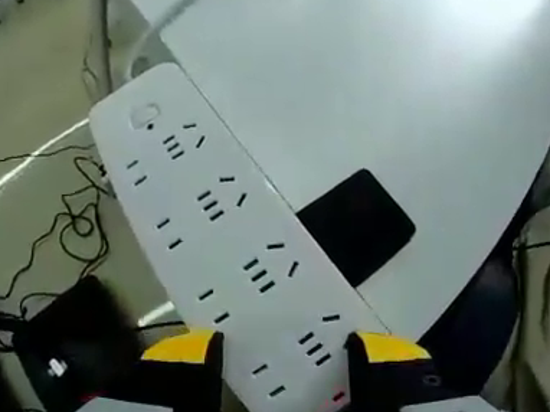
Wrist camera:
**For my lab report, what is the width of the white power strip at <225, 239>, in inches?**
2.8

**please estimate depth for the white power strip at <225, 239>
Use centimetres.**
14.0

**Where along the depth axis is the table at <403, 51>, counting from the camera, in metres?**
0.240

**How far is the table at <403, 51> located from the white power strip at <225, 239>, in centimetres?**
23.1

